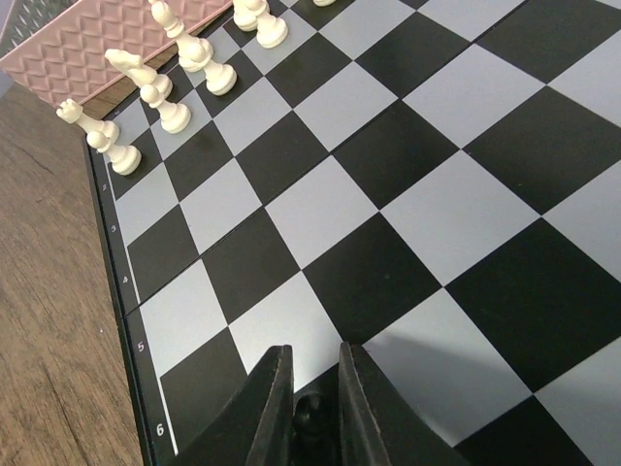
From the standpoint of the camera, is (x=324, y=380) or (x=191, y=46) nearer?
(x=324, y=380)

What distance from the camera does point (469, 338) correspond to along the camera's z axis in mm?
95

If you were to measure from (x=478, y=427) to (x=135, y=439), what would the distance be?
0.412ft

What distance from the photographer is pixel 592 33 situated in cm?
11.5

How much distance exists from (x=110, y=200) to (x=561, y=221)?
19.0cm

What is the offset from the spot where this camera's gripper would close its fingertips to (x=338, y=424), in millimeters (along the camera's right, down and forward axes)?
(6, 13, -2)

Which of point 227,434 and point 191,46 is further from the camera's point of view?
point 191,46

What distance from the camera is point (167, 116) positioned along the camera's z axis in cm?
18.3

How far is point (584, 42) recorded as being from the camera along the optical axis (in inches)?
4.52

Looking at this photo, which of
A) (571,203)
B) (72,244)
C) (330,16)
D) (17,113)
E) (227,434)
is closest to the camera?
(227,434)

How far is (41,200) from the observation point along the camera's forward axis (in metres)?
0.252

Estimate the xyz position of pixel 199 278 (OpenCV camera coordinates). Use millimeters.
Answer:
(-41, 17, 142)

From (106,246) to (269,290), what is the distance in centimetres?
9.4

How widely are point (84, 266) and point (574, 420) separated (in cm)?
21.6

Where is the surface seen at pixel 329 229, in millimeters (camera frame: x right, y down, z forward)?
(7, -1, 126)

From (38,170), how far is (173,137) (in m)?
0.155

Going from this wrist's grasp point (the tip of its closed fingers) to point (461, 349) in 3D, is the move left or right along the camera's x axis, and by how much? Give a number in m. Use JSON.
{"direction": "right", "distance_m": 0.037}

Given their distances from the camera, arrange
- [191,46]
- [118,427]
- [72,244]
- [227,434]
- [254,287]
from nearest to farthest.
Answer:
[227,434], [254,287], [118,427], [191,46], [72,244]

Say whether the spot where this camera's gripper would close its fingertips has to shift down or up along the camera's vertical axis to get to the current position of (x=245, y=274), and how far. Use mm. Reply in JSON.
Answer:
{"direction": "up", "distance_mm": 20}

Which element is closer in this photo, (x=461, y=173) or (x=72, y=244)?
(x=461, y=173)

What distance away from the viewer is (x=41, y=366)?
18.4 cm

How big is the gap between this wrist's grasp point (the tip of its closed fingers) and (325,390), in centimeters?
1.4

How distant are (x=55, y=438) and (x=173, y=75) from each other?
187 millimetres

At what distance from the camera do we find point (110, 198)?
7.48 inches

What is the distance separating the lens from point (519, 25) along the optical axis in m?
0.127

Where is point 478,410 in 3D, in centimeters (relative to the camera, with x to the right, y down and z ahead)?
(4.0, 4.1, 8.8)

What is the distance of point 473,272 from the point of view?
0.331 ft
